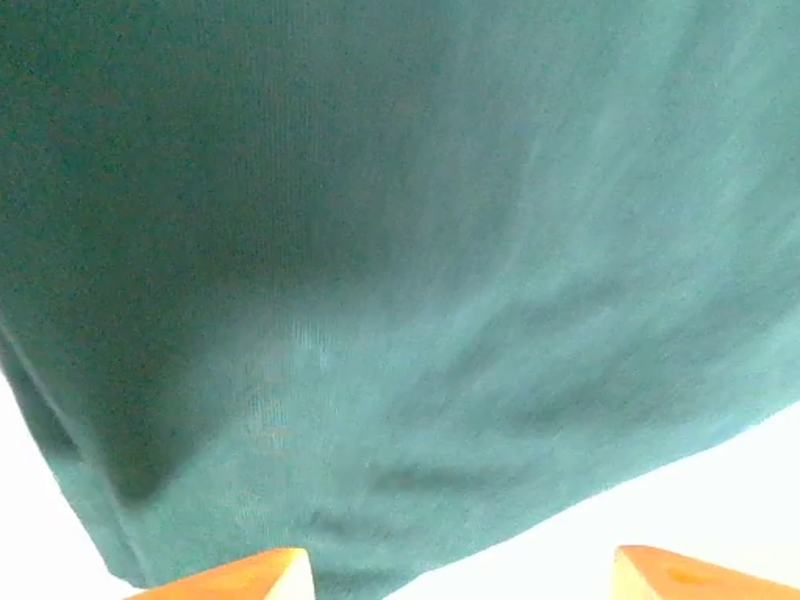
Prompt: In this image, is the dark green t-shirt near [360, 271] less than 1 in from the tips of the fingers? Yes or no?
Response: No.

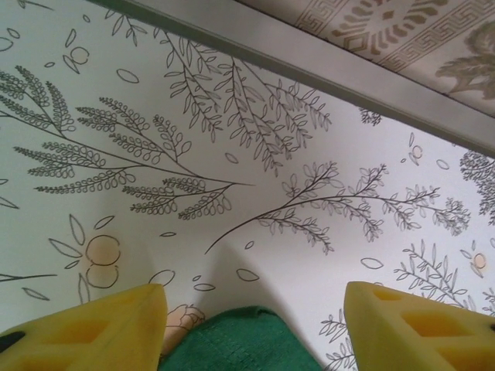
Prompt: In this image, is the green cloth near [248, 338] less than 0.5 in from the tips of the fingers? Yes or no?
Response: No.

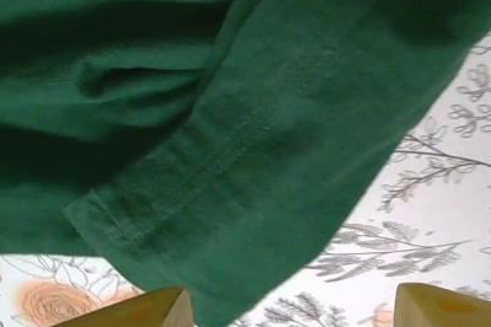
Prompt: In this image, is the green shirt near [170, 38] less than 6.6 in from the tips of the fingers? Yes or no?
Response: Yes.

